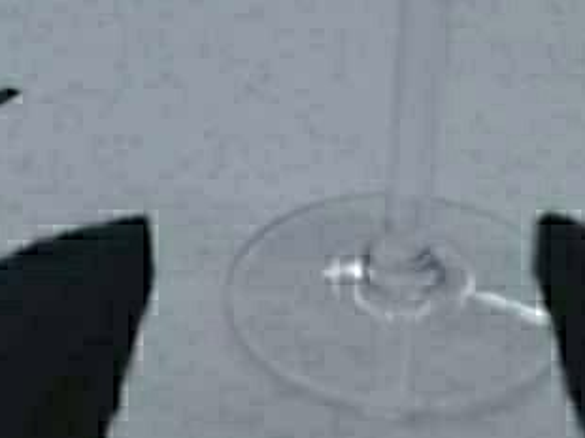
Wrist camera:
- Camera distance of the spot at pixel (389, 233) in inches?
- Depth: 10.2 inches.
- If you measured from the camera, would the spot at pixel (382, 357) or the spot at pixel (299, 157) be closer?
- The spot at pixel (382, 357) is the nearer one.
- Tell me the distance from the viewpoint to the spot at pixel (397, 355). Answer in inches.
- Close to 9.4 inches.
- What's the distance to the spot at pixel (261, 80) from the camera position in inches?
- Approximately 13.1 inches.
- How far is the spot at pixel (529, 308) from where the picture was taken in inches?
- The camera is 9.8 inches from the spot at pixel (529, 308).
